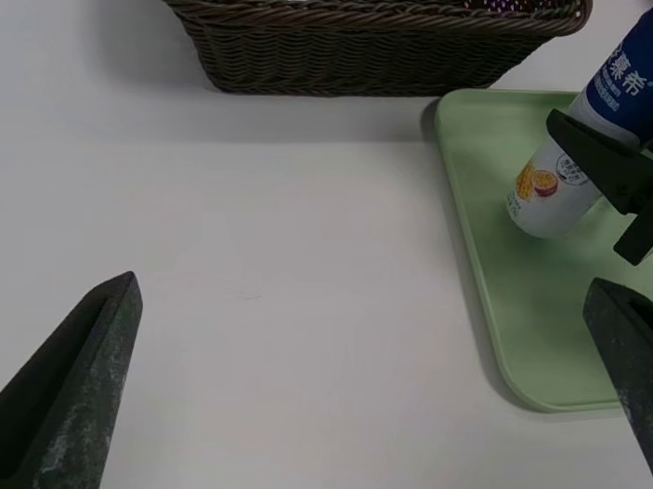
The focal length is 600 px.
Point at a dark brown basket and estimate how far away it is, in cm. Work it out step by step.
Location: (398, 35)
Endpoints: (189, 34), (565, 34)
Apparent size = 565 - 189 = 376 px
Actual size ~ 25.3 cm
Depth = focal length * actual size / apparent size = 600 * 25.3 / 376 = 40.4 cm
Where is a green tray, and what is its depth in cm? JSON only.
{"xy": [533, 272], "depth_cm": 41.6}
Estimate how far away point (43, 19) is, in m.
0.472
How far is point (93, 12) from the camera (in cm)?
48.3
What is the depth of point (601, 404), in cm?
36.9
